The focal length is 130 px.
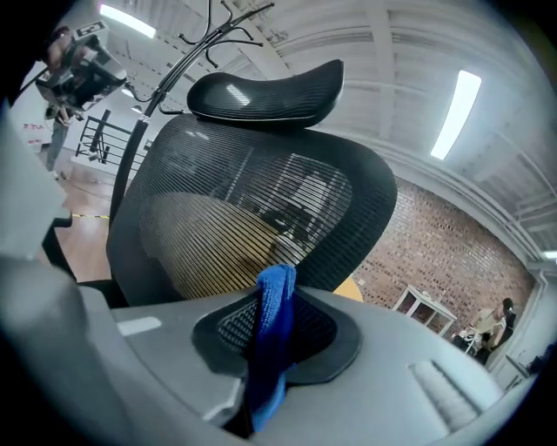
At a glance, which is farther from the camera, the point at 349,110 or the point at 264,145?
the point at 349,110

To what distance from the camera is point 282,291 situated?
0.088 meters

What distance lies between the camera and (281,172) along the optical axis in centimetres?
14.9

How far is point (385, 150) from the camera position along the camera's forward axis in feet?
5.821

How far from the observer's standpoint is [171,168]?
19.7 cm

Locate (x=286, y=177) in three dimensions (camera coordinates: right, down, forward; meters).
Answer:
(0.007, -0.049, 0.145)

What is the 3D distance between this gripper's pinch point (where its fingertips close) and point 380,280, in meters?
2.655

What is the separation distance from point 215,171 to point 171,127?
272 mm

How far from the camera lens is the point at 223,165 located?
0.176 meters

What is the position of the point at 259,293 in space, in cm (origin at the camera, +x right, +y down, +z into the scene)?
(-1.5, 5.2, 8.5)

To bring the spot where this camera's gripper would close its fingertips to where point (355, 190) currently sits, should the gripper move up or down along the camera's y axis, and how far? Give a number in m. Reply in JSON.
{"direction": "up", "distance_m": 0.083}

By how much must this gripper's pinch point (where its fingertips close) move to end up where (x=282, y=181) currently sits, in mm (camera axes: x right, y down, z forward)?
(9, -97, 39)

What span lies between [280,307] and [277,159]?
155 millimetres

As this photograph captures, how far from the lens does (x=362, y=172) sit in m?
0.118

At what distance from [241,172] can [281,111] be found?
0.105 m

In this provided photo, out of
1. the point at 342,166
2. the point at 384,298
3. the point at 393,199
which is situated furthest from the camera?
the point at 384,298

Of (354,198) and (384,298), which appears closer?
(354,198)

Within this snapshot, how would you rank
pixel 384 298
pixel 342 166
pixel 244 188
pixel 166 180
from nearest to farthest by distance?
1. pixel 342 166
2. pixel 244 188
3. pixel 166 180
4. pixel 384 298

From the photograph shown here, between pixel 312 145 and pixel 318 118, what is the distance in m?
0.036

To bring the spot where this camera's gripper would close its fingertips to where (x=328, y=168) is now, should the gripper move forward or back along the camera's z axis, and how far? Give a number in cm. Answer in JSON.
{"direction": "forward", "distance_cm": 2.7}

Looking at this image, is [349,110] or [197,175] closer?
[197,175]

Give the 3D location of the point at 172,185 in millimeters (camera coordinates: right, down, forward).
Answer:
(-181, -58, 181)

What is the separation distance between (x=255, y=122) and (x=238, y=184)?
11.1cm

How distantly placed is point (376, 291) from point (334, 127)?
3.449m

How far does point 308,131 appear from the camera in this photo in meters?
0.152

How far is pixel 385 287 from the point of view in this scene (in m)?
1.766

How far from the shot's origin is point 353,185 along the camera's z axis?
0.390 ft
